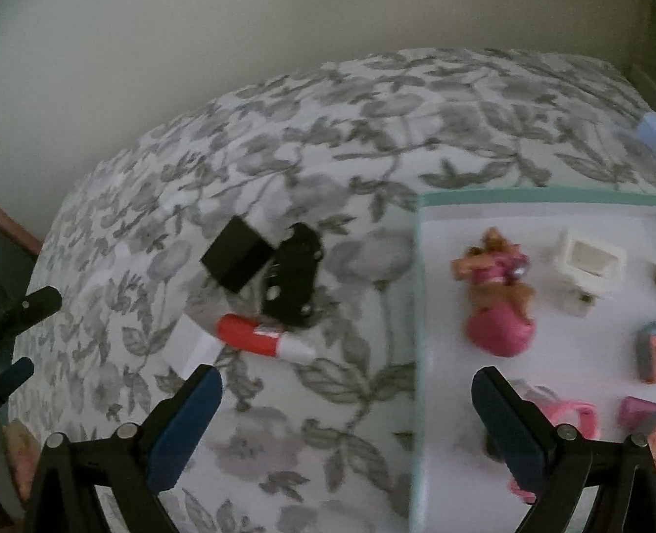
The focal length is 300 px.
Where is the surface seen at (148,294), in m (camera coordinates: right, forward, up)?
(-0.196, 0.285, -0.029)

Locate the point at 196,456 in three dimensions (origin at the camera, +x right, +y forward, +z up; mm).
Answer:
(-109, 191, -151)

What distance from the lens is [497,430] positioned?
7.6 centimetres

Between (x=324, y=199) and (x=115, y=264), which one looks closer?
(x=324, y=199)

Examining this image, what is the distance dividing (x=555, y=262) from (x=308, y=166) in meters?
0.23

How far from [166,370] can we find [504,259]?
283mm

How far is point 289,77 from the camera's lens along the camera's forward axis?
1.303ft

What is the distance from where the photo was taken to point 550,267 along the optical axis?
0.557 feet

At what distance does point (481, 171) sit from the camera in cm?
22.2

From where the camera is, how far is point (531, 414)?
6.6cm

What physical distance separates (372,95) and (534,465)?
0.36m

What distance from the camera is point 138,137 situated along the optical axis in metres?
0.53

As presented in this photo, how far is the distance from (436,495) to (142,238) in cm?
39.5

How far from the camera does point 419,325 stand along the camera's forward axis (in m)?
0.16

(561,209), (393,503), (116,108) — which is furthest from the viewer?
(116,108)

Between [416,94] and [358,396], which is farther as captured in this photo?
[416,94]

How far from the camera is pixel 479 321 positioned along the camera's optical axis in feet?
0.49

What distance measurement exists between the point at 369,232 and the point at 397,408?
13.1cm

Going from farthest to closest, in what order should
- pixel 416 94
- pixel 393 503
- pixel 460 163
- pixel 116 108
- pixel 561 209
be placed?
pixel 116 108, pixel 416 94, pixel 460 163, pixel 561 209, pixel 393 503

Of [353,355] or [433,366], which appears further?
[353,355]

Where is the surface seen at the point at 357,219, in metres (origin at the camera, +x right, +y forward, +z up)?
(0.023, 0.239, 0.038)

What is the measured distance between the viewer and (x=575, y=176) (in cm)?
19.3

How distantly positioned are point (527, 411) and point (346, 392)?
0.13 metres
